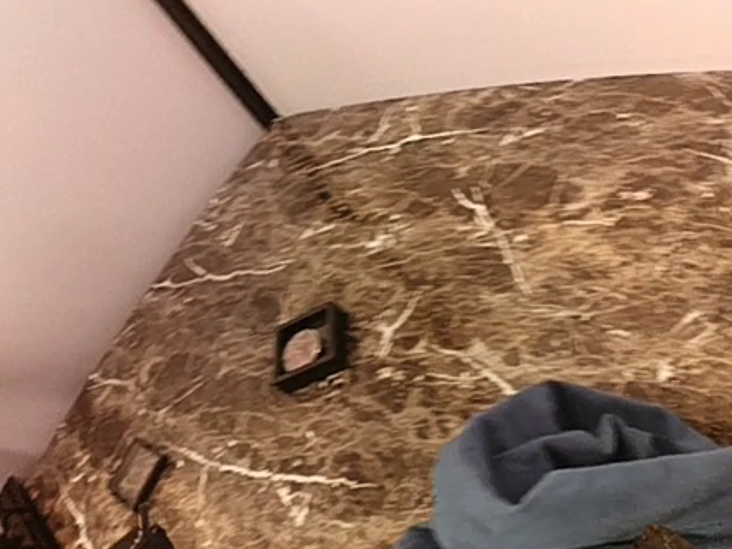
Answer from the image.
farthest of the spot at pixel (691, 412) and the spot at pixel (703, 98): the spot at pixel (703, 98)
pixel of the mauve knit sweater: not found
